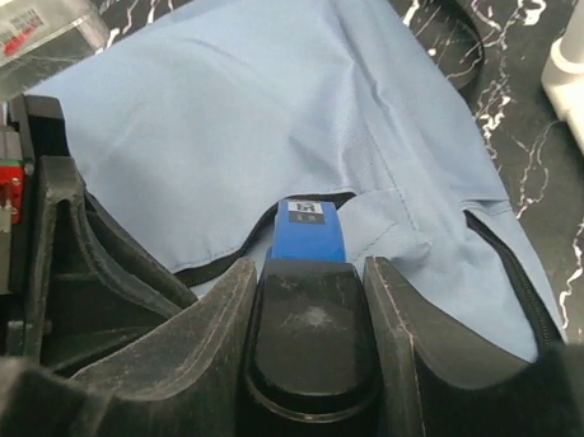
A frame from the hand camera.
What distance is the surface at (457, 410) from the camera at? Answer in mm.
57
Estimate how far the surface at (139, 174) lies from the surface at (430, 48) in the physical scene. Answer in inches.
11
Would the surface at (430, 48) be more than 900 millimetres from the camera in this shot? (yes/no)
No.
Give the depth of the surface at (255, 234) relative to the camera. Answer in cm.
29
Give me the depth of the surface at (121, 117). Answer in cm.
32
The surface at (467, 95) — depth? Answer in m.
0.44
